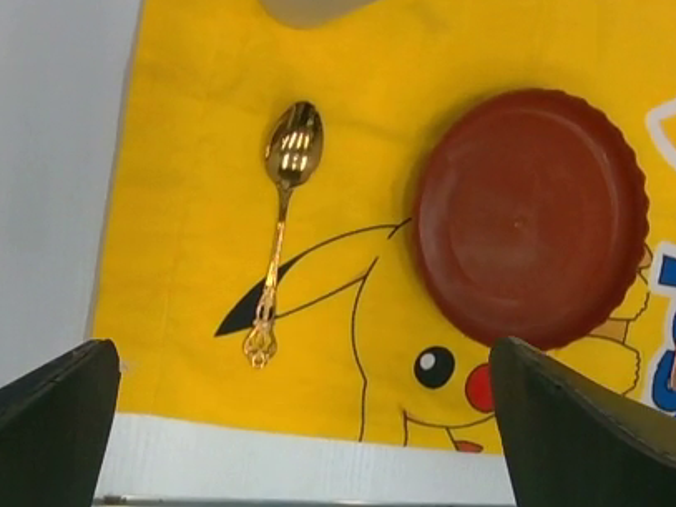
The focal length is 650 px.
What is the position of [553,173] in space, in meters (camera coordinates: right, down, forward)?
(0.147, -0.054, 0.453)

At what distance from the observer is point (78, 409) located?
12.2cm

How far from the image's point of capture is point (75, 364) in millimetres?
124

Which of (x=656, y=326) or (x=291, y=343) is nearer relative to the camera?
(x=291, y=343)

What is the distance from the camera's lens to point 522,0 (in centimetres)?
43.9

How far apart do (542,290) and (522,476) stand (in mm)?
344

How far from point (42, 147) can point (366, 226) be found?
0.199m

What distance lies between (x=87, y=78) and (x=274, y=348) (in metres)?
0.194

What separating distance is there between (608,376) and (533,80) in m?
0.220

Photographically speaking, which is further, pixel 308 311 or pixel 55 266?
pixel 308 311

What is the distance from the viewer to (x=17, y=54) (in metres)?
0.351

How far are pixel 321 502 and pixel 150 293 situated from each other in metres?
0.181

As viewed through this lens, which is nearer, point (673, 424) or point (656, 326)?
point (673, 424)

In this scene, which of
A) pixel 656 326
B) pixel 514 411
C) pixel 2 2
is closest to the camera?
pixel 514 411

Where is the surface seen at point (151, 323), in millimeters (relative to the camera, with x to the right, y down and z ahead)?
(-112, 42, 382)

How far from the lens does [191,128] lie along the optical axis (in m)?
0.381

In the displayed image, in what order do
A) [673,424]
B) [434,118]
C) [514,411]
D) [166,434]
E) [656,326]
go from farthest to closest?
1. [656,326]
2. [434,118]
3. [166,434]
4. [514,411]
5. [673,424]

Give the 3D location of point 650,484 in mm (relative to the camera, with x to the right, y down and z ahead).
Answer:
(39, 29, 83)

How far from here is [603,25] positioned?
459 mm

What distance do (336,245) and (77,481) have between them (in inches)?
11.82

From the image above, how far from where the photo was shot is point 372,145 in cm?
41.5

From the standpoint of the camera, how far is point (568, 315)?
18.07 inches

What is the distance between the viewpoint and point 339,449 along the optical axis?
427mm
